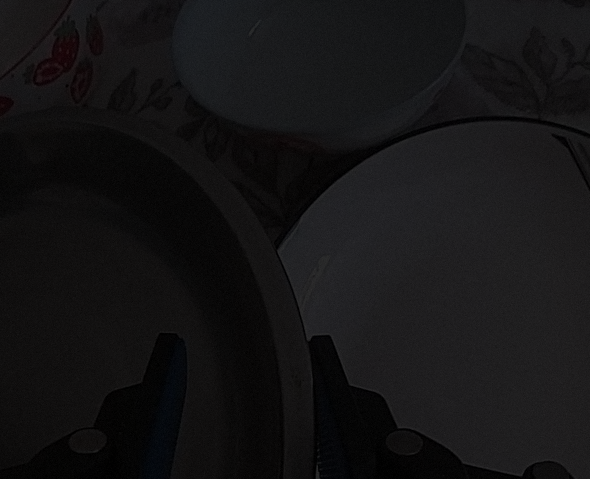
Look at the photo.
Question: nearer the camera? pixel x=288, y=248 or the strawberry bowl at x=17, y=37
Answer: pixel x=288, y=248

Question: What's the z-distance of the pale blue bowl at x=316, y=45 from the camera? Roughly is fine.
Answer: approx. 0.20 meters

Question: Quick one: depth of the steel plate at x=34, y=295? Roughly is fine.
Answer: approx. 0.17 meters

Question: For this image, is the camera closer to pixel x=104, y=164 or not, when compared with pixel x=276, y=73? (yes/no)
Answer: yes

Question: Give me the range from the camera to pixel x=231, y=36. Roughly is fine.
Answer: approx. 0.20 meters

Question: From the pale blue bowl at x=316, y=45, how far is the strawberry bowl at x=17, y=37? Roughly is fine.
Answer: approx. 0.20 meters

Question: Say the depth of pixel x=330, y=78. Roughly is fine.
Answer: approx. 0.19 meters

